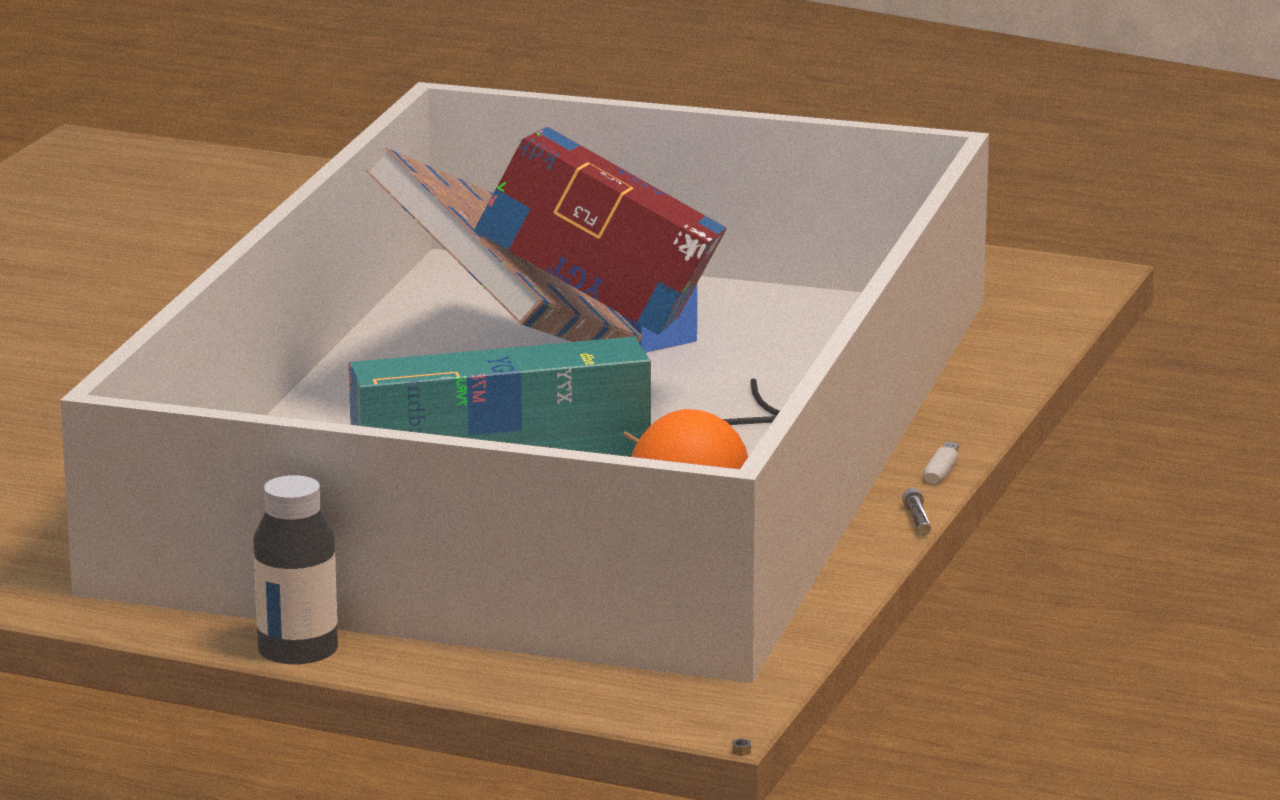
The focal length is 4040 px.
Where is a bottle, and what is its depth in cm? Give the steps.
Location: (295, 574)
Edge pixels: (291, 475), (298, 663)
Size in pixels = √((298 − 291)² + (663 − 475)²) = 188 px
Actual size ≈ 10.4 cm
Distance = focal length × actual size / size in pixels = 4040 × 10.4 / 188 = 223.5 cm
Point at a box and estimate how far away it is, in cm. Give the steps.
Location: (600, 229)
Edge pixels: (503, 174), (696, 283)
Size in pixels = √((696 − 503)² + (283 − 174)²) = 222 px
Actual size ≈ 13.4 cm
Distance = focal length × actual size / size in pixels = 4040 × 13.4 / 222 = 243.9 cm
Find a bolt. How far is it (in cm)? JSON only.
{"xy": [916, 509], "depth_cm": 237.8}
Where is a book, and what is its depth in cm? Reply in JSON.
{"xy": [491, 261], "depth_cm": 243.6}
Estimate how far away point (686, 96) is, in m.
5.305
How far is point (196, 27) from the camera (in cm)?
559.5
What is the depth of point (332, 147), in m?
5.115
